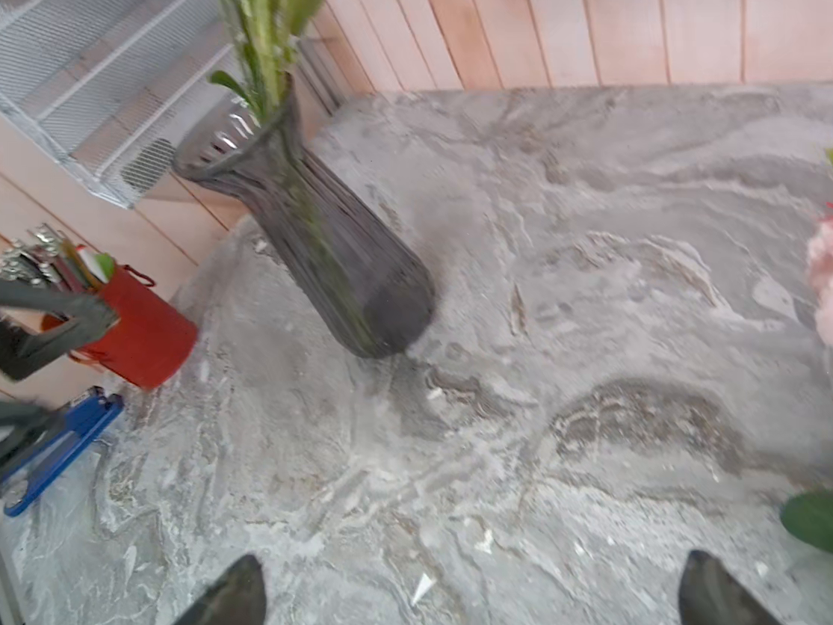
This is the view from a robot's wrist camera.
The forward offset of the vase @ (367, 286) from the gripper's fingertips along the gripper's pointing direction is 12.0 in.
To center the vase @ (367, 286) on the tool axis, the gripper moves 3.6 in left and 3.4 in down.
